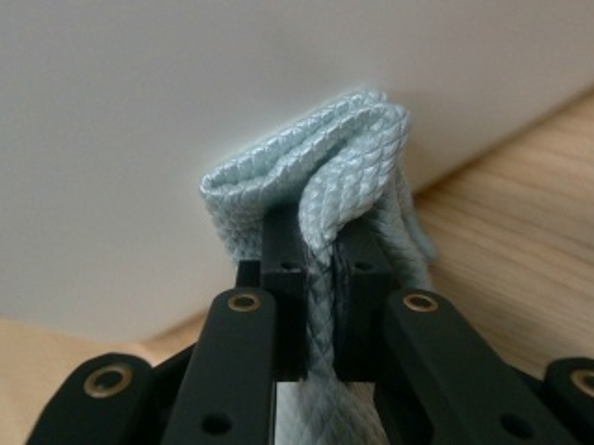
**Question:** Is the folded cloth at (338, 149) at less than 5cm from the camera?
**Answer:** No.

**Question:** Next: point (528, 273) or point (15, 371), which is closer to the camera?
**Answer:** Point (528, 273).

**Question:** distance camera point (242, 330)
No need to be exact.
**Answer:** 6cm.

**Question:** Need depth of point (554, 381) from the camera. No need to be exact.
**Answer:** 6cm.

**Question:** What's the straight distance from the folded cloth at (338, 149) over to point (242, 330)? No need to be exact.
**Answer:** 5cm.

**Question:** Relative to point (401, 186), how far back does point (82, 353) sit? No need to be exact.
**Answer:** 6cm.

**Question:** I'd like the distance from the camera to point (479, 271). No need to be exact.
**Answer:** 13cm.

